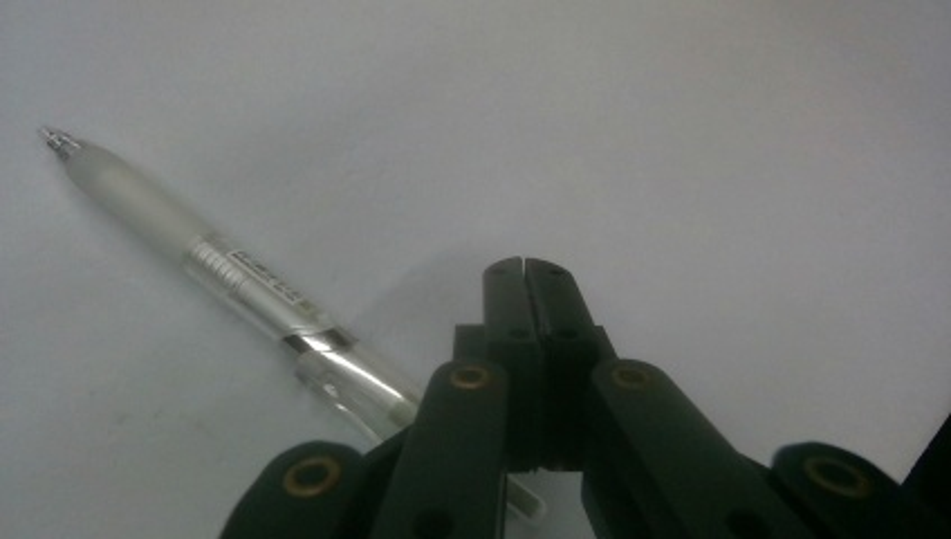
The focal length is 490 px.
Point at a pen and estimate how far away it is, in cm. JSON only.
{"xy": [337, 364], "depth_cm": 10.5}
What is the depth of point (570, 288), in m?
0.09
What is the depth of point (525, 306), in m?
0.09
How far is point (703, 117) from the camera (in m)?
0.16
